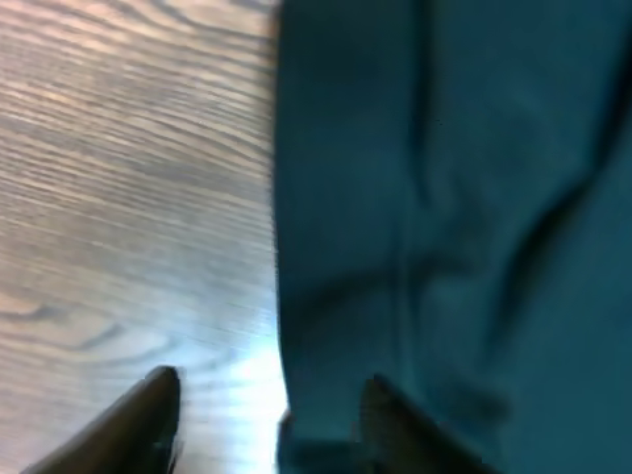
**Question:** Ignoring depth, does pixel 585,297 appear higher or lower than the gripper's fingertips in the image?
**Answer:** higher

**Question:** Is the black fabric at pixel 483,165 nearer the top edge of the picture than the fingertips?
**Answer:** yes

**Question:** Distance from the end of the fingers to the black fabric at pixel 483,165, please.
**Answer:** 0.145 m

